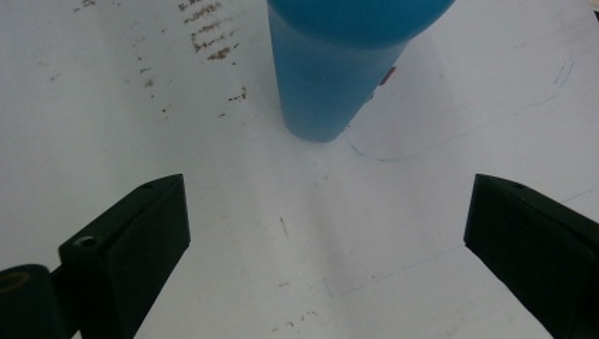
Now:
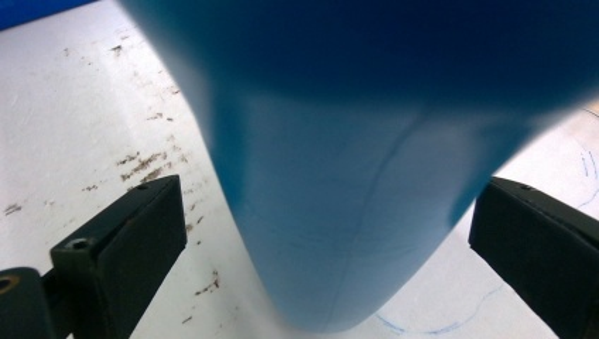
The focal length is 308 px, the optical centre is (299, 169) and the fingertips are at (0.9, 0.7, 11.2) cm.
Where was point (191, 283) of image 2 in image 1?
[226, 91]
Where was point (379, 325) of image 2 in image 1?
[347, 147]
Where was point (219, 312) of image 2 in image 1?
[243, 115]
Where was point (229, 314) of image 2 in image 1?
[250, 118]
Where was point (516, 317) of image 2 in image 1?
[440, 165]
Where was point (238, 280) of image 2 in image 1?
[260, 97]
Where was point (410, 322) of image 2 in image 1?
[368, 150]
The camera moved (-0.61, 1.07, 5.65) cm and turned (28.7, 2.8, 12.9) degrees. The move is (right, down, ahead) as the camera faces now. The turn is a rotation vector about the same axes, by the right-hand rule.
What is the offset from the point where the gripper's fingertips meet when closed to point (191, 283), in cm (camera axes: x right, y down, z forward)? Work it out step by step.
Match in image 1: (226, 91)
Lens distortion: small
With the camera's turn undone = (226, 91) rotated by (-28.7, -2.8, -12.9) degrees = (210, 268)
Shift in x = 210 − 191 = 19 px
Pixels from centre = 210 − 299 = -89 px
Depth = (focal length × move right − pixels from centre × move ahead) / shift = (308 × (-0.61) − (-89) × 5.65) / 19 = (-187.88 − (-502.85)) / 19 = 314.97 / 19 = 16.6 cm
Right of the camera = (x − centre x) × depth / focal length = (191 − 299) × 16.6 / 308 = -5.8 cm
Down from the camera = (y − centre y) × depth / focal length = (283 − 169) × 16.6 / 308 = 6.1 cm
From the fingertips = (right, down, depth) − fingertips = (-5.8, 6.1, 16.6) − (0.9, 0.7, 11.2) = (-6.7, 5.4, 5.4) cm
Would the fingertips close on that exact spot? no
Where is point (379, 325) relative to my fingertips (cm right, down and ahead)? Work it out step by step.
Match in image 1: (347, 147)
Lens distortion: small
With the camera's turn undone = (347, 147) rotated by (-28.7, -2.8, -12.9) degrees = (347, 298)
Shift in x = 347 − 379 = -32 px
Pixels from centre = 347 − 299 = 48 px
Depth = (focal length × move right − pixels from centre × move ahead) / shift = (308 × (-0.61) − 48 × 5.65) / (-32) = (-187.88 − 271.2) / (-32) = -459.08 / (-32) = 14.3 cm
Right of the camera = (x − centre x) × depth / focal length = (379 − 299) × 14.3 / 308 = 3.7 cm
Down from the camera = (y − centre y) × depth / focal length = (325 − 169) × 14.3 / 308 = 7.2 cm
From the fingertips = (right, down, depth) − fingertips = (3.7, 7.2, 14.3) − (0.9, 0.7, 11.2) = (2.8, 6.5, 3.1) cm
Would the fingertips close on that exact spot? no
